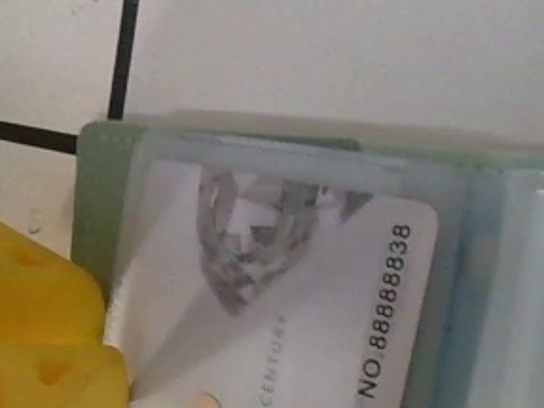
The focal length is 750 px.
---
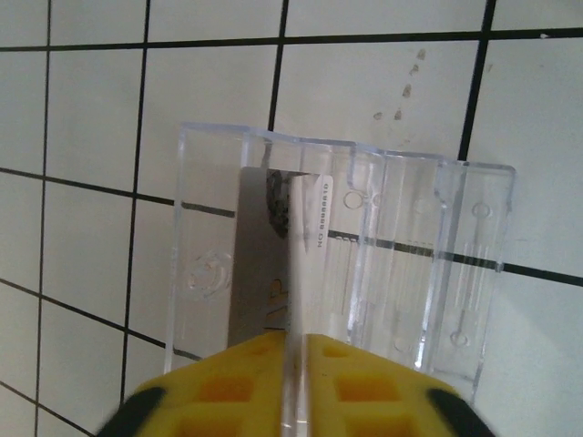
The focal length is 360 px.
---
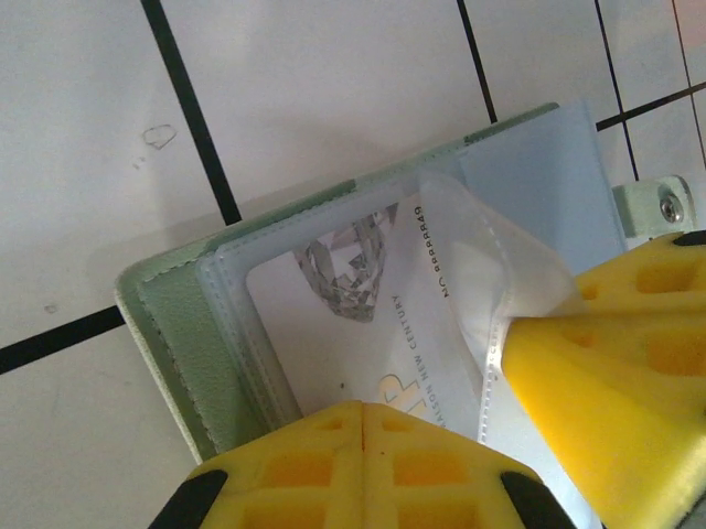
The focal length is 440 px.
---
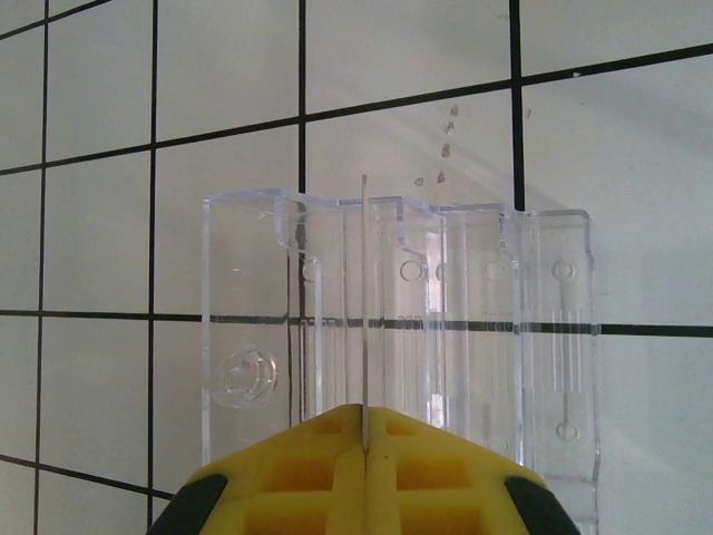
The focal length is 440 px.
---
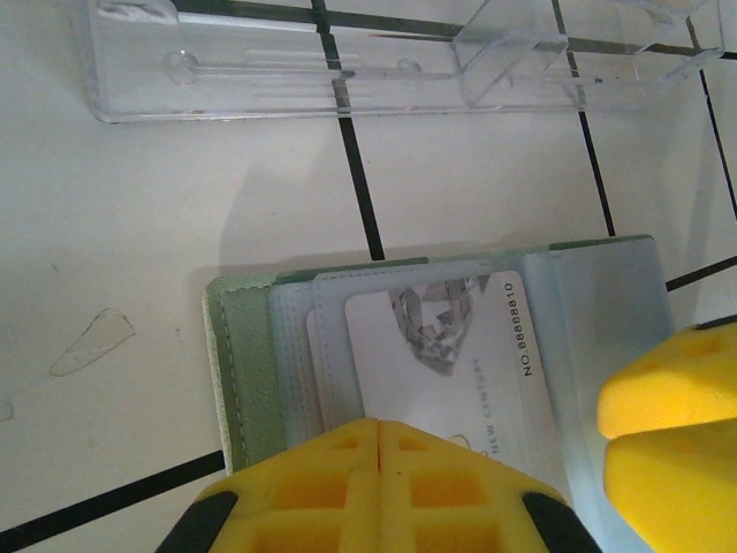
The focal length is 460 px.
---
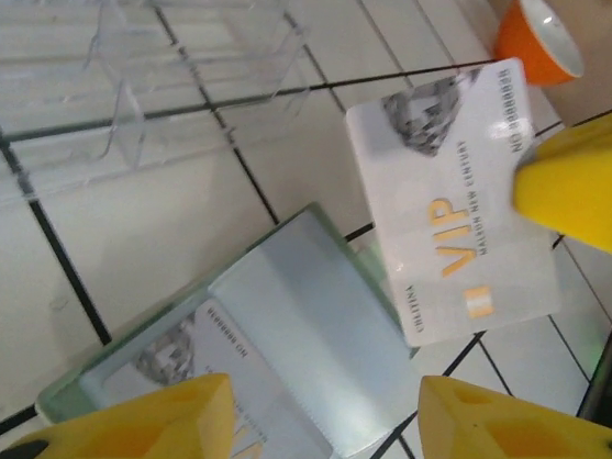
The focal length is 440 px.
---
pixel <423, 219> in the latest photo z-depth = 141 mm
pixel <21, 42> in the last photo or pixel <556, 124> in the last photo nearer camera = Pixel <21, 42> in the last photo
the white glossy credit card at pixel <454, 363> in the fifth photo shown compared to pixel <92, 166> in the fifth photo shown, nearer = Pixel <92, 166> in the fifth photo shown
